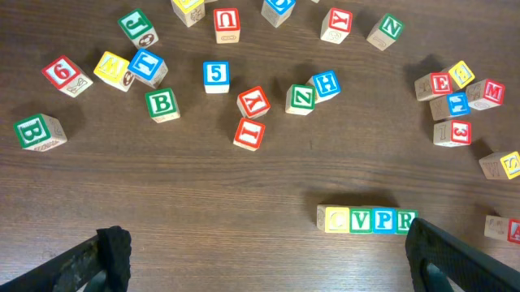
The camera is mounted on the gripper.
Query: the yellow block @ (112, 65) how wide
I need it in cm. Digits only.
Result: 3
